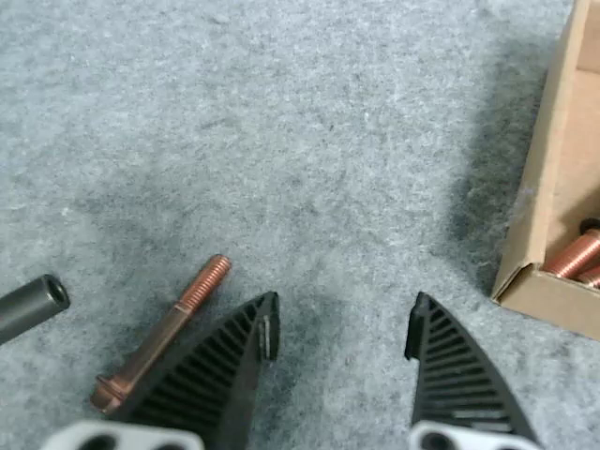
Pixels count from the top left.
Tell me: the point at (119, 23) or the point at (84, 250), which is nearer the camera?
The point at (84, 250)

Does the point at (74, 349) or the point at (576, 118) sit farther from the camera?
The point at (576, 118)

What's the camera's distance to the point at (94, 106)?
~23.7 centimetres

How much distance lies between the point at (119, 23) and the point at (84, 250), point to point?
~16.5 centimetres

